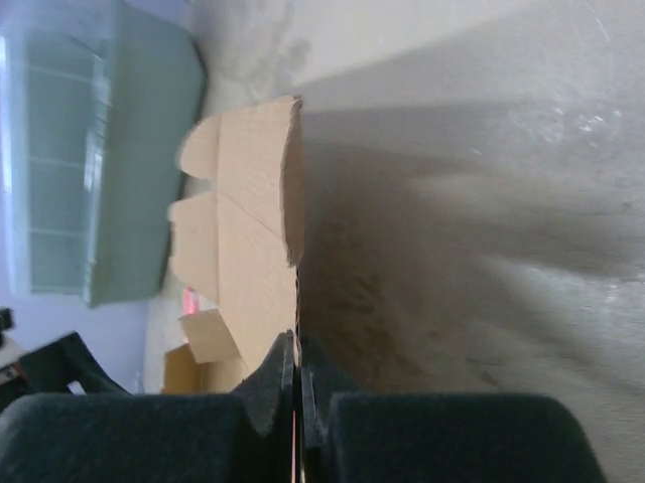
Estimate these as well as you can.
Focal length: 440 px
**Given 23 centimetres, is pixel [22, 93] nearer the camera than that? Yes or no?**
no

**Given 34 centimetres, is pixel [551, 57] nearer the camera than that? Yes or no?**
yes

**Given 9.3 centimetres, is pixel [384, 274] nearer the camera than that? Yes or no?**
no

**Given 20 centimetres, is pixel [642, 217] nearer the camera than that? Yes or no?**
yes

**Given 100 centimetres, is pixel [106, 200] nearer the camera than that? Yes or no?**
yes

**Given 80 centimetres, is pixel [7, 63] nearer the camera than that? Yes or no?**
yes

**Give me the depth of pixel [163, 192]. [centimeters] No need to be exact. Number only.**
59

